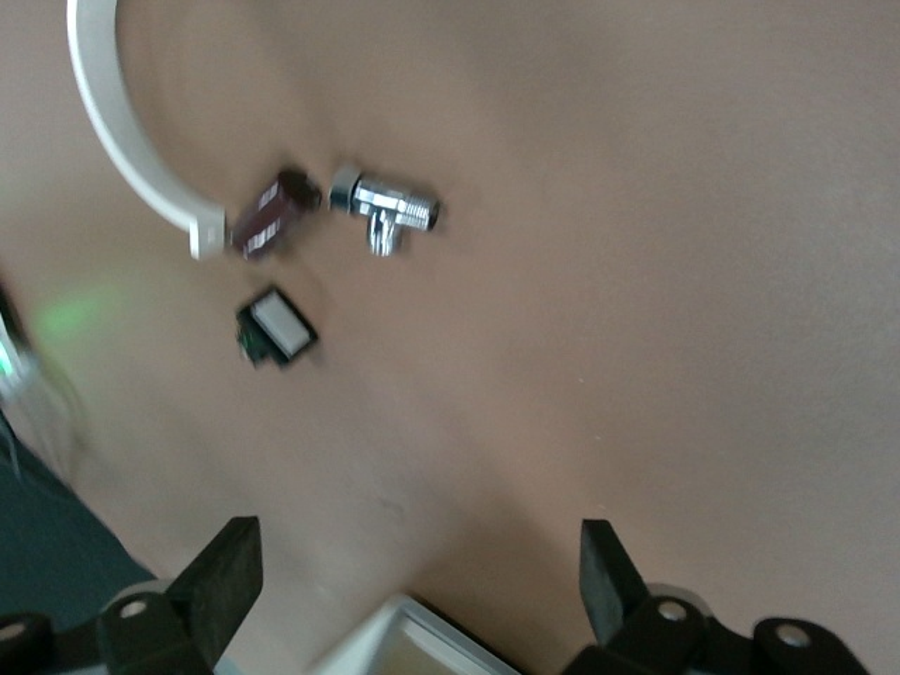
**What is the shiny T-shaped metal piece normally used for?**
Connecting pipes or hoses

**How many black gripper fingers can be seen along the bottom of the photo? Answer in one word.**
Two

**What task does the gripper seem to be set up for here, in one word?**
Grasping

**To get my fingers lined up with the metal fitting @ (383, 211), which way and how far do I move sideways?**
2.8 cm left

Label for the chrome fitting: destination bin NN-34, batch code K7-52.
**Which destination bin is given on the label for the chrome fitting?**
Bin NN-34

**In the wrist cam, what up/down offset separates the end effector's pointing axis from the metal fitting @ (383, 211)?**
12.1 cm up

